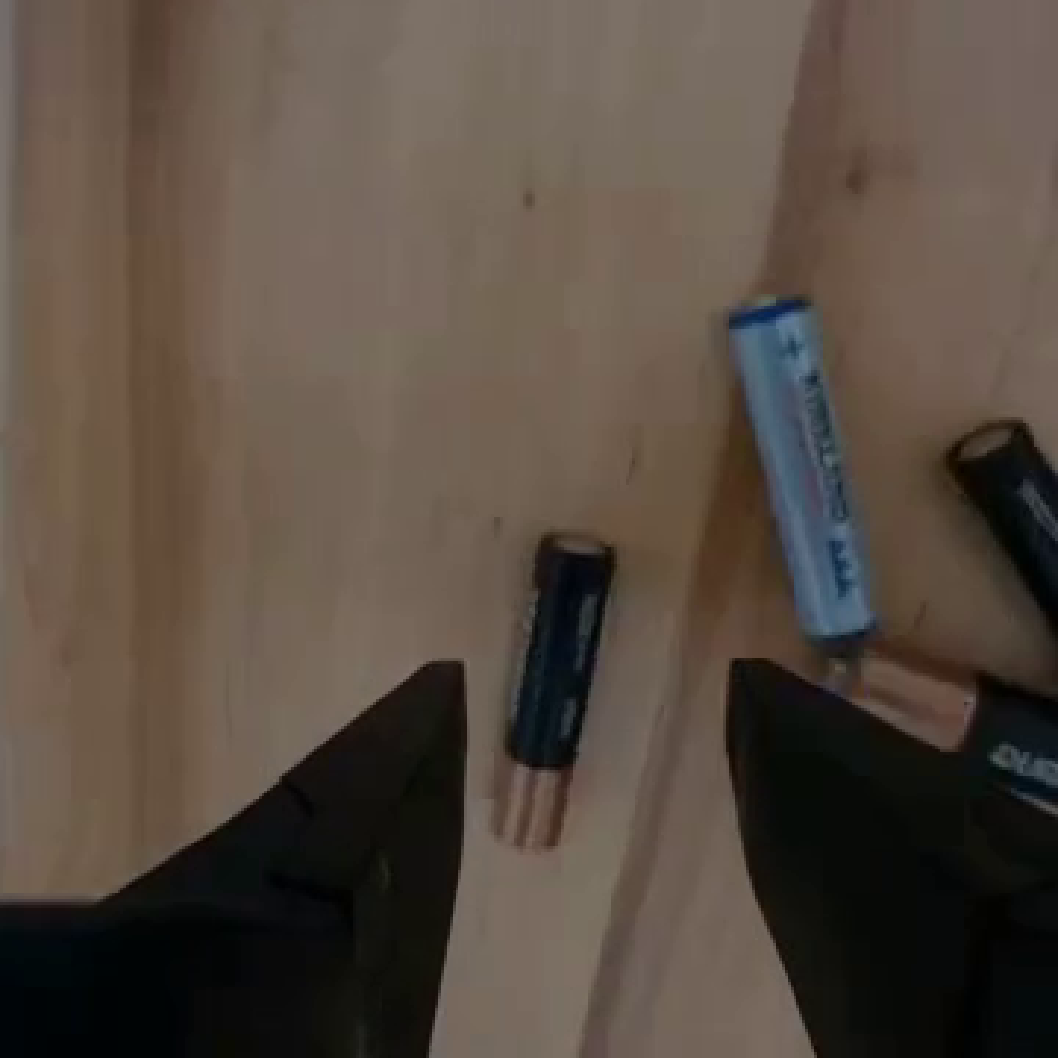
[request] On screen, must the black-and-copper battery seen at (574, 559) move down or up to reach the blue-white battery seen at (777, 321)?
[reply] up
[request] If the robot picked up the blue-white battery seen at (777, 321), would it need to carry it left or right to reach the black-and-copper battery seen at (574, 559)?
[reply] left
